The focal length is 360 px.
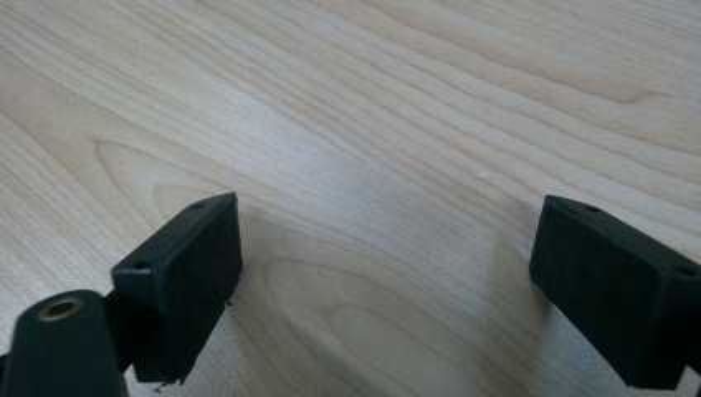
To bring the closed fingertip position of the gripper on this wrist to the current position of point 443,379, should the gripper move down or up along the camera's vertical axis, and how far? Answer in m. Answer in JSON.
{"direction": "down", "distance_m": 0.037}

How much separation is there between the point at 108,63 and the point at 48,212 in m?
0.064

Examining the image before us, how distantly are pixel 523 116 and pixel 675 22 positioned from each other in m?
0.090

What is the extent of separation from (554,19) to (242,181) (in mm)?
145

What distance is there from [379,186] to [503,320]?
0.169 feet

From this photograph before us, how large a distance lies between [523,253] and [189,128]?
11.5cm

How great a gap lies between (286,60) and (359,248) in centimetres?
8.2

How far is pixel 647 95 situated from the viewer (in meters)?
0.131

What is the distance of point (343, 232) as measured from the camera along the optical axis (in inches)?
4.20

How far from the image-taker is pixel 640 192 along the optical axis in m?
0.113

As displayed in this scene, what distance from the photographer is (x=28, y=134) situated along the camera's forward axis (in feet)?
0.404

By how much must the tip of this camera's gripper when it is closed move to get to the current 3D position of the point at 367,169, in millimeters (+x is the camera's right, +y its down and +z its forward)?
(-3, -18, 4)

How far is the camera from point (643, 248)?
6.3 cm

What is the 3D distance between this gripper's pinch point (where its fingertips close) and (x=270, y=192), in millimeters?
35

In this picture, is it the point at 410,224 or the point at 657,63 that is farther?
the point at 657,63

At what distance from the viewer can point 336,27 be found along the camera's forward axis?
14.8 centimetres

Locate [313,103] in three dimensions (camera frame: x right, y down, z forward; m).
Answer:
(-0.013, -0.035, 0.130)

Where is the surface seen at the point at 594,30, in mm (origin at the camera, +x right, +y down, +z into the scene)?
(102, -70, 148)

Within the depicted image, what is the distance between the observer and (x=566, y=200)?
0.083 m

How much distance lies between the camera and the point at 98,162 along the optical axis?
4.65 inches

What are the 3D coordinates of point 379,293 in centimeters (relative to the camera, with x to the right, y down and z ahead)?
(0.8, 2.6, 9.9)

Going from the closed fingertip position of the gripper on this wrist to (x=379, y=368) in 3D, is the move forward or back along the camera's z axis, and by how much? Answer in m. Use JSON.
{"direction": "back", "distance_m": 0.022}

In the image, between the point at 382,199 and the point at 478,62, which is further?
the point at 478,62

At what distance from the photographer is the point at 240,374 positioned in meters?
0.089

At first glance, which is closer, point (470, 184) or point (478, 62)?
point (470, 184)
